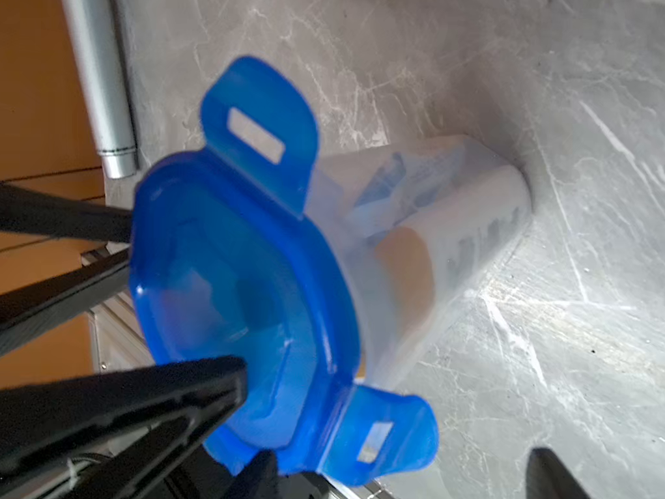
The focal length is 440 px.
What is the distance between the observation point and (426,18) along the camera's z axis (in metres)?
0.212

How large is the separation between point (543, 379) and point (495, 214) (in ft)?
0.342

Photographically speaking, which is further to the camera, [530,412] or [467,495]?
[467,495]

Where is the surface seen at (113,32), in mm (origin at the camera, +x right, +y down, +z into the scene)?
(-180, -172, 394)

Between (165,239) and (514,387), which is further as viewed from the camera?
(514,387)

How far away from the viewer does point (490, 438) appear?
25.4cm

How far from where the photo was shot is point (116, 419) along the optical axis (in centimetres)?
9.8

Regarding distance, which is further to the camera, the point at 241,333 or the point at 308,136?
the point at 241,333

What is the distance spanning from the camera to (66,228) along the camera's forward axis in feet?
0.471

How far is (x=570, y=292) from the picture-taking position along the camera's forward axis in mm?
199

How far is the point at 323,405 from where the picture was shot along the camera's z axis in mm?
104

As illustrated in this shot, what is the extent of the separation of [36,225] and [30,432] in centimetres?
7.1

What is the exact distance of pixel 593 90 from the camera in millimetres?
169

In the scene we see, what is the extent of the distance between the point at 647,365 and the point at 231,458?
17.9 cm

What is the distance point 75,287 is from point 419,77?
0.565 feet

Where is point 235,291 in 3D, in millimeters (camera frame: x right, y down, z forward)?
(-23, 9, 115)

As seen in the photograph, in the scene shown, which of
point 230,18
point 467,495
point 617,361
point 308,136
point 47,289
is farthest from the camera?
point 230,18

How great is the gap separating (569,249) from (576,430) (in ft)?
0.302

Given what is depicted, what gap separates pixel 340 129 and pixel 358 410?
0.194 m

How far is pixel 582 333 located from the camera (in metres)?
0.200

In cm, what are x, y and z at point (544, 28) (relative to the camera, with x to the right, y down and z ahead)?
(9.4, -9.1, 17.6)

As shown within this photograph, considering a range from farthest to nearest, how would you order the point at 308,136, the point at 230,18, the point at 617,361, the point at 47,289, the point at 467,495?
the point at 230,18
the point at 467,495
the point at 617,361
the point at 47,289
the point at 308,136

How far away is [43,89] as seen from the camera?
50.7cm
